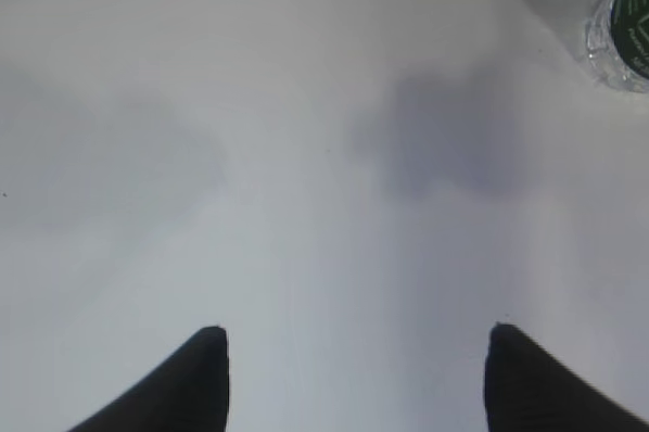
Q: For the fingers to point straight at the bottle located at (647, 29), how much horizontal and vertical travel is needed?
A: Right: 13.2 centimetres / up: 6.7 centimetres.
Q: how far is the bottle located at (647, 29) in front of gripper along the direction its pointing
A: 15.7 centimetres.
